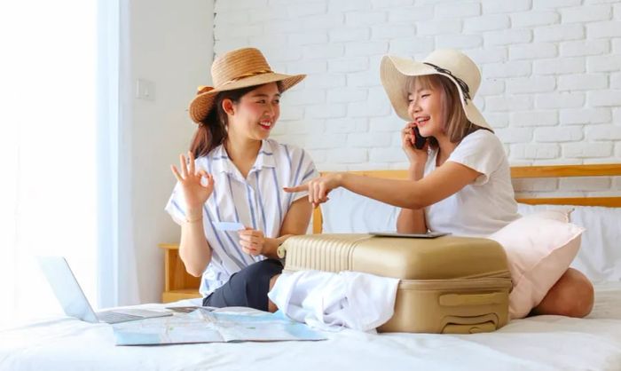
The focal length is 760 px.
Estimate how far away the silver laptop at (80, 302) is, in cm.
157.6
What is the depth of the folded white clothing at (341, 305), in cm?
141.7
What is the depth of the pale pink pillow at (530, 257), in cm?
159.3
